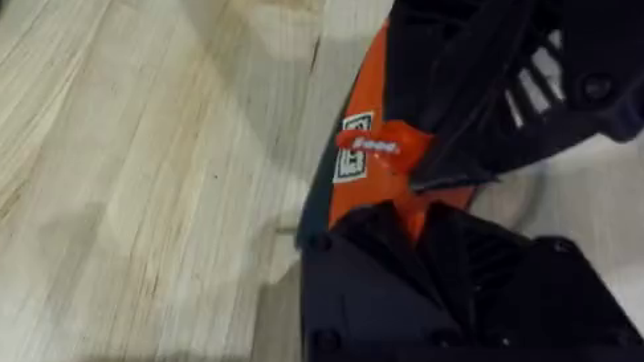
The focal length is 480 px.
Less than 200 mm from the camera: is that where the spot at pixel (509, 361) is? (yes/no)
yes

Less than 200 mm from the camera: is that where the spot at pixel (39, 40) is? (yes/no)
no

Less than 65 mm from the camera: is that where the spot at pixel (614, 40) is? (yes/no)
no

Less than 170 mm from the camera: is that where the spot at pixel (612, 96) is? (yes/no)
yes

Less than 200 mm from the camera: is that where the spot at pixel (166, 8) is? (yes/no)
no

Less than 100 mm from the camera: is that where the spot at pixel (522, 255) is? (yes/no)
no

